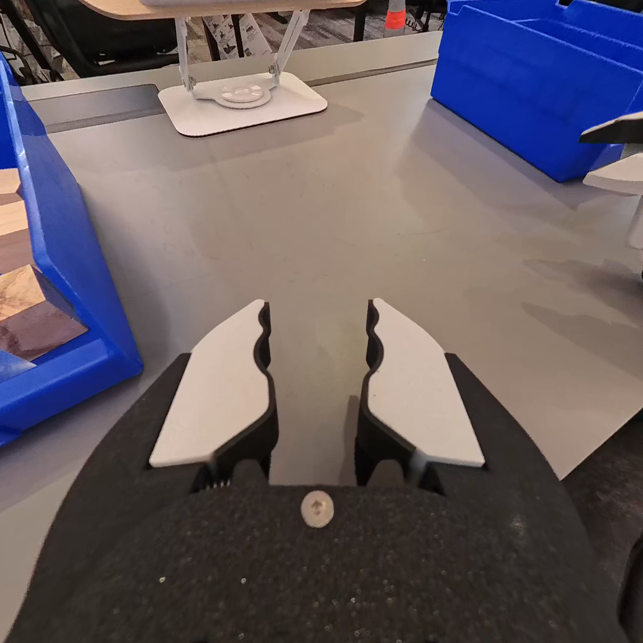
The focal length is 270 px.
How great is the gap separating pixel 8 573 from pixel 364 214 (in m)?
0.34

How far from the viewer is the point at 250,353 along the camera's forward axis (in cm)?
9.1

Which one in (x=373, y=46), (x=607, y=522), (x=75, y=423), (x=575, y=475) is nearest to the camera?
(x=75, y=423)

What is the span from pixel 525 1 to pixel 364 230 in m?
0.49

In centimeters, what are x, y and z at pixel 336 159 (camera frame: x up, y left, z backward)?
(20.2, -1.8, -33.7)

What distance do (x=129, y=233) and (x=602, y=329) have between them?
1.373 ft

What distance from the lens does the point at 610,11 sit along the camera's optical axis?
36.1 centimetres

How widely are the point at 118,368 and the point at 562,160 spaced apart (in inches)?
18.44

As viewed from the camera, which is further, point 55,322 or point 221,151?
point 221,151

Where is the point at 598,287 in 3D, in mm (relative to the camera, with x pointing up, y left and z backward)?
(30, -244, -237)

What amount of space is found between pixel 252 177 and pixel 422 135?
24.7 centimetres

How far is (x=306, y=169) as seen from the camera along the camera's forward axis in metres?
0.32

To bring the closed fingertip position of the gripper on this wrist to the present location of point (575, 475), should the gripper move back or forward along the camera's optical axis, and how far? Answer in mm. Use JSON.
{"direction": "forward", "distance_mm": 68}

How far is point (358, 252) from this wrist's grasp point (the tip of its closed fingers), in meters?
0.13

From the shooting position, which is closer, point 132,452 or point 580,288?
point 132,452

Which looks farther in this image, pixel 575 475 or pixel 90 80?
pixel 90 80

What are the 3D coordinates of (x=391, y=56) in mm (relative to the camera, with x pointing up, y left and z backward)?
(536, -141, -546)

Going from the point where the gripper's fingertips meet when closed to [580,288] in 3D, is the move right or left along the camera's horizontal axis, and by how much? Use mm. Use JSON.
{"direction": "right", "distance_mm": 228}

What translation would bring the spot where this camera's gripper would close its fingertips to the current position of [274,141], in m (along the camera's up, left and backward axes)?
(0.227, 0.061, -0.212)

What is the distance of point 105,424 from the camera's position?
167 millimetres

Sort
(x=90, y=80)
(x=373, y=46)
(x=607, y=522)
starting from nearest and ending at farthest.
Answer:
(x=607, y=522) → (x=90, y=80) → (x=373, y=46)

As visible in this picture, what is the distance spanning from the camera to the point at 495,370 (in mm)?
194

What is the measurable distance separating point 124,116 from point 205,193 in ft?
0.75

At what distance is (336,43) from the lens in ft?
9.24

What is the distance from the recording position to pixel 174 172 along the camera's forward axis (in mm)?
311

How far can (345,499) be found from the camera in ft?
0.17

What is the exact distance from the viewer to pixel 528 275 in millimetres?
243
